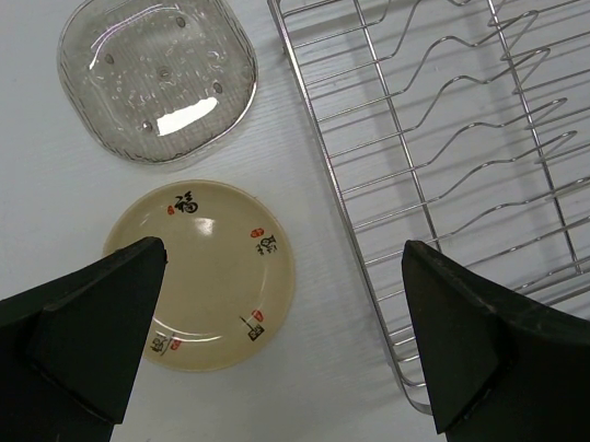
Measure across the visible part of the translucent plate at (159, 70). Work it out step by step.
Actual span ~ 14.7 cm
Edge pixels: (77, 111), (237, 21)
Span in the image = sqrt((237 - 77)**2 + (111 - 21)**2) = 184 px
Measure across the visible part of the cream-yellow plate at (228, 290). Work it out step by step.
Actual span ~ 15.1 cm
Edge pixels: (172, 184), (239, 360)
Span in the image = sqrt((239 - 172)**2 + (360 - 184)**2) = 188 px
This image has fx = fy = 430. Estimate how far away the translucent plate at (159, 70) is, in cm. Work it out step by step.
Distance = focal length * actual span / span in the image = 430 * 14.7 / 184 = 34.4 cm
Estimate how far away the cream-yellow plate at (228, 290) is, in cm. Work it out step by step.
Distance = focal length * actual span / span in the image = 430 * 15.1 / 188 = 34.5 cm
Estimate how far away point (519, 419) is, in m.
0.07
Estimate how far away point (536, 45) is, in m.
0.38
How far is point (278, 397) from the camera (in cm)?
35.9
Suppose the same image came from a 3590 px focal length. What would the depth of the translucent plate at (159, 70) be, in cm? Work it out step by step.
Distance = focal length * actual span / span in the image = 3590 * 14.7 / 184 = 286.8 cm
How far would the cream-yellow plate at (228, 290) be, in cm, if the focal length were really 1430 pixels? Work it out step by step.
Distance = focal length * actual span / span in the image = 1430 * 15.1 / 188 = 114.9 cm
